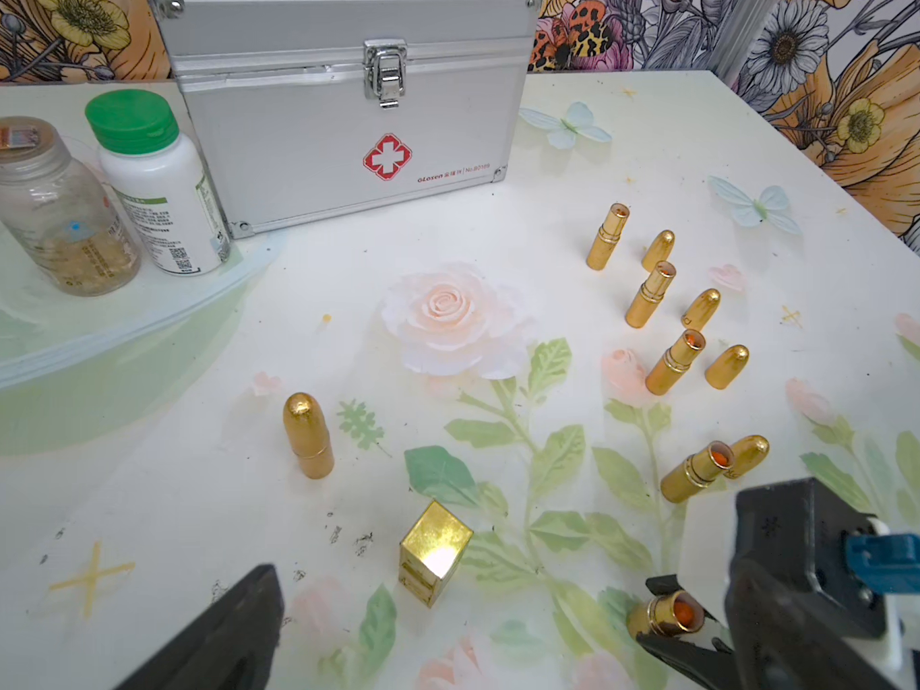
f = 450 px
[request] Hey, is the gold cap located at (723, 369) within 550mm of your fingertips right now?
[reply] yes
[request] Is the shiny gold cylindrical lipstick tube located at (710, 461) right of the gripper or left of it? Reply in plain English.
[reply] Relative to the gripper, the shiny gold cylindrical lipstick tube located at (710, 461) is on the right.
[request] How far should I advance the hand so its fingertips are level with the shiny gold cylindrical lipstick tube located at (710, 461)? Reply in plain English.
[reply] The forward offset of the shiny gold cylindrical lipstick tube located at (710, 461) from the gripper's fingertips along the gripper's axis is 142mm.
